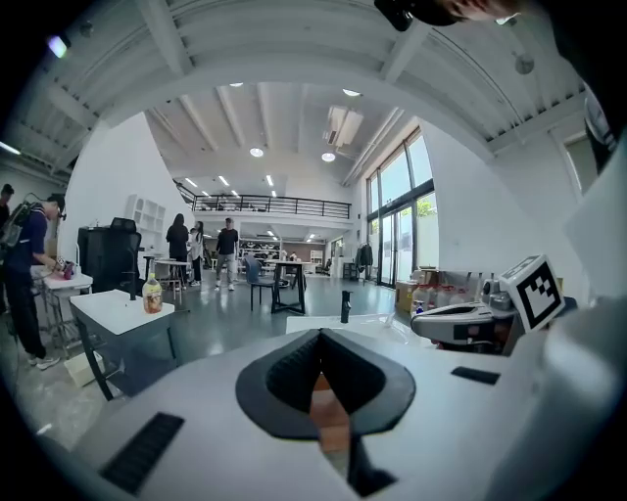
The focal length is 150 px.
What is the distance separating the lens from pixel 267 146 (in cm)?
573.4

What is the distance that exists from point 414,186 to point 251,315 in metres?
4.507

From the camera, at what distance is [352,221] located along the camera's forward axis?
21.383 feet

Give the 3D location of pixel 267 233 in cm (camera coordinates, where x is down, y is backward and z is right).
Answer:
(-97.2, -687.4, -228.4)

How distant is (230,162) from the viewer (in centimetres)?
611.6

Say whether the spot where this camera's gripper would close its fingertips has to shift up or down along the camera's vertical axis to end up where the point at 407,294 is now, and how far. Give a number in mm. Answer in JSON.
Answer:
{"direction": "down", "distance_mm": 637}

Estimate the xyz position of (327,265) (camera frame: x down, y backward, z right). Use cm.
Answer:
(59.8, -719.0, 59.8)

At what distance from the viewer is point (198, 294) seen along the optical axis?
238.0cm

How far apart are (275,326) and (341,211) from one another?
19.603 ft

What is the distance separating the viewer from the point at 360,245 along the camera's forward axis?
575.1 cm

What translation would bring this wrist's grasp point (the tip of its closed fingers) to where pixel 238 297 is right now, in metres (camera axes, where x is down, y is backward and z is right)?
(0.779, -2.410, -1.445)

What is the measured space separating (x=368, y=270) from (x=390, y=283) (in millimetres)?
1392

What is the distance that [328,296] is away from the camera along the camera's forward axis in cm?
310.8

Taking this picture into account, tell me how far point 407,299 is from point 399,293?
24.5 cm

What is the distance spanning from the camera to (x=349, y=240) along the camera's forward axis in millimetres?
6783

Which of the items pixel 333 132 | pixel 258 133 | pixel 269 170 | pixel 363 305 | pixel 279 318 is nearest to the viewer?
pixel 279 318

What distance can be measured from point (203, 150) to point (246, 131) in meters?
2.655

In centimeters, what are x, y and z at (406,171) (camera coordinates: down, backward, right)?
(-232.4, -348.6, 256.1)

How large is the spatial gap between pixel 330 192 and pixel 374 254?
361.1 cm

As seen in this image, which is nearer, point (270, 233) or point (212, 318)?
point (212, 318)

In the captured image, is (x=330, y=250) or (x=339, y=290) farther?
(x=330, y=250)

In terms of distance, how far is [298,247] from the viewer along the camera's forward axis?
731.2 centimetres

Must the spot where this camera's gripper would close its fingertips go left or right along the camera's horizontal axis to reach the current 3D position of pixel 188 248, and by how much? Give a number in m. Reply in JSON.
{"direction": "left", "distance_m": 3.142}

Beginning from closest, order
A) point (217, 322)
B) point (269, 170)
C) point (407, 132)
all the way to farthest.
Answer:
point (217, 322) → point (407, 132) → point (269, 170)

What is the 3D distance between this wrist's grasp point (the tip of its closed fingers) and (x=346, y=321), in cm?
72.1

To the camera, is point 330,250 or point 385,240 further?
point 330,250

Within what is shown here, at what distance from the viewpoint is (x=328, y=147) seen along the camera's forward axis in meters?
5.474
